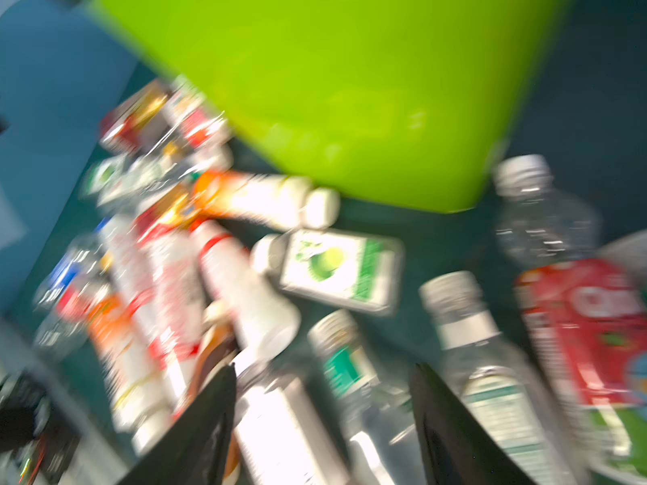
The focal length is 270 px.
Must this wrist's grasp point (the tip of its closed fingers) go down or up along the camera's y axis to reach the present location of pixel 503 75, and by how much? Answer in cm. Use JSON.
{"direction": "up", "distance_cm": 11.0}

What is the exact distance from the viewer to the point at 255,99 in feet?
0.601

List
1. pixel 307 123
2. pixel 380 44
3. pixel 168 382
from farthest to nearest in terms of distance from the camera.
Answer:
pixel 168 382 > pixel 307 123 > pixel 380 44

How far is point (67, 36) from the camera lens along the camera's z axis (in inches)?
21.24

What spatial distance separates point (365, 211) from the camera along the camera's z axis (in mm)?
315

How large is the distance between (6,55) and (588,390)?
3.036 ft

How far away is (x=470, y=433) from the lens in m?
0.067

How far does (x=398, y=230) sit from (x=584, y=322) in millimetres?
156

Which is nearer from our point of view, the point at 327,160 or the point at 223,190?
the point at 327,160

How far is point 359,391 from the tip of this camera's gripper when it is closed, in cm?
15.4

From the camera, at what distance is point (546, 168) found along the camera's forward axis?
0.844 feet

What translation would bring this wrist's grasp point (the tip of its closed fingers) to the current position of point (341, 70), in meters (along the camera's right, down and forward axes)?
(0.012, -0.123, 0.031)

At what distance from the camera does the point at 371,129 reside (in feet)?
0.550

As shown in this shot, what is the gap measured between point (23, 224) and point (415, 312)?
0.789 metres

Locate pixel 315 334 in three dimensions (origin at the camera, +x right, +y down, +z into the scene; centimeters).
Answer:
(-0.8, 8.1, 26.6)

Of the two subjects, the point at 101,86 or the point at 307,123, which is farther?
the point at 101,86

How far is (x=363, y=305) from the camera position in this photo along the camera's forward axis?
25.0 cm

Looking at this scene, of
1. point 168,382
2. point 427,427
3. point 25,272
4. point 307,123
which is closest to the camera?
point 427,427

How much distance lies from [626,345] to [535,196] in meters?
0.105

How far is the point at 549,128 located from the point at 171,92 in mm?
547

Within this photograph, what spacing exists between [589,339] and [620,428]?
4.4 cm

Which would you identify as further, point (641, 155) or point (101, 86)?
point (101, 86)

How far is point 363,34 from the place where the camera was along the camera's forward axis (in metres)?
0.106

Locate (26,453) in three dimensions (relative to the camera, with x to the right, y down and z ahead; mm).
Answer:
(-427, 282, 405)

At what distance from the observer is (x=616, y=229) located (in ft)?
0.746

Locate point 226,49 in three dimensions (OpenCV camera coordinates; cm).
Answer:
(-5.4, -10.0, 14.3)

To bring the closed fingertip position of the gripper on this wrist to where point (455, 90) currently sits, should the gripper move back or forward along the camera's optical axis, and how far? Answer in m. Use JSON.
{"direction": "forward", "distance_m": 0.024}
